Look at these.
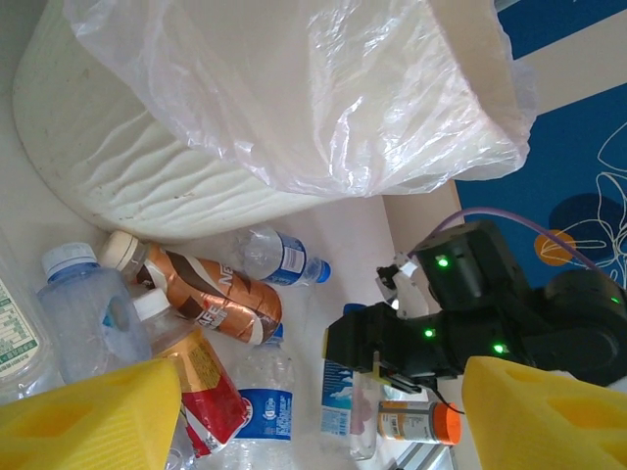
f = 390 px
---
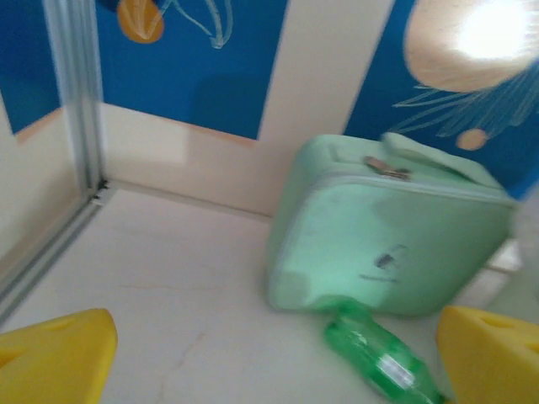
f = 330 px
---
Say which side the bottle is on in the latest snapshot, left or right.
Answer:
Right.
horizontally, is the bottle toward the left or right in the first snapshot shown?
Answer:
Left.
